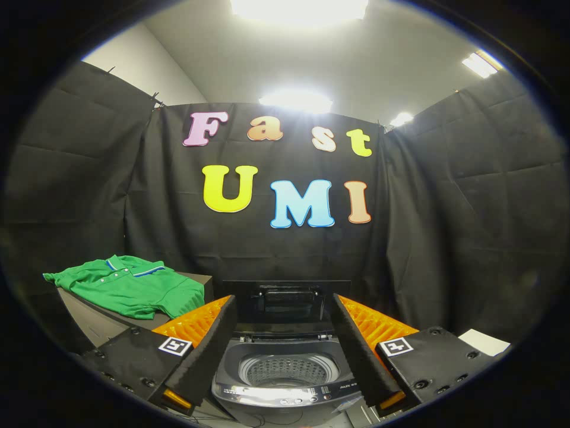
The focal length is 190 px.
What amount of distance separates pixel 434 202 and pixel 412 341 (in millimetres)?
1091

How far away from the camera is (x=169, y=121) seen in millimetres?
1024

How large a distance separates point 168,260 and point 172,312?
0.834 metres

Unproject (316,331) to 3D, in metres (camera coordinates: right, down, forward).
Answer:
(0.092, 0.406, 0.483)

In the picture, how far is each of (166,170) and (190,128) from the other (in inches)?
14.41

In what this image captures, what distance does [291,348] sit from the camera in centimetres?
44.8

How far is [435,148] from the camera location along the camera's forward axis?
0.849 meters

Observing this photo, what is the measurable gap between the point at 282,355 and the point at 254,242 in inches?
26.79

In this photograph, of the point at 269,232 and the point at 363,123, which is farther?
the point at 363,123

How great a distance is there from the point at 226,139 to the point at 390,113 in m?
2.665

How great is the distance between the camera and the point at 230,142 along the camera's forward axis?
1.124 meters

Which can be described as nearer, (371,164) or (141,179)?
(141,179)

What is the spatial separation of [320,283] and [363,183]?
2.983 feet

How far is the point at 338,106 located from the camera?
244.5 cm

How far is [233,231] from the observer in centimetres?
102.7

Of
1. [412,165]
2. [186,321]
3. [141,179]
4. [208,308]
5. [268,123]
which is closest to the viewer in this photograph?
[186,321]

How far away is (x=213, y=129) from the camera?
111.1cm

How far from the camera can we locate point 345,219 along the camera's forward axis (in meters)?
1.106

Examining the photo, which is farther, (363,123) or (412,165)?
(363,123)

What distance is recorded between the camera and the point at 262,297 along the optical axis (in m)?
0.464

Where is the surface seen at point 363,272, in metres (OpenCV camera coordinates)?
(0.499, 0.423, 1.114)

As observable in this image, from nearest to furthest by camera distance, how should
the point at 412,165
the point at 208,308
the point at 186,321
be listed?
the point at 186,321
the point at 208,308
the point at 412,165

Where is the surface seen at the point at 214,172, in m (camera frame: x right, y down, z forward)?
(-0.413, -0.281, 1.071)
